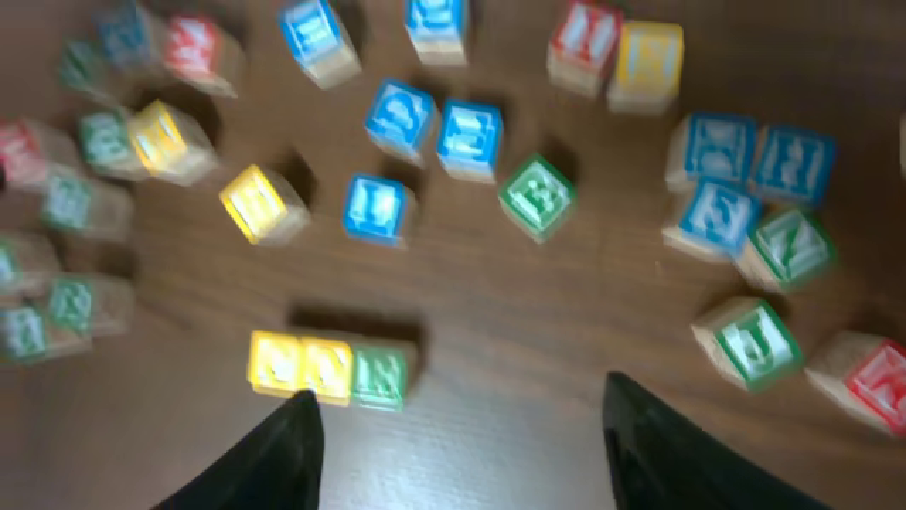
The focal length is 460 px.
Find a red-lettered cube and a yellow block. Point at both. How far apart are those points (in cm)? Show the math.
Red-lettered cube: at (205, 58), depth ≈ 27.3 cm
Yellow block: at (252, 203), depth ≈ 26.5 cm
Difference across the image ≈ 9.3 cm
Depth difference = 27.3 - 26.5 = 0.8 cm
Distance = sqrt(difference across the image^2 + depth difference^2) = sqrt(9.3^2 + 0.8^2) = 9.3 cm
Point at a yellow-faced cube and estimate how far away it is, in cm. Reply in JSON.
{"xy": [329, 353], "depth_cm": 25.4}
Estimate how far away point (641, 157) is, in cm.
25.9
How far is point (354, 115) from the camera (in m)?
0.29
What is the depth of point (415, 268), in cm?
27.8
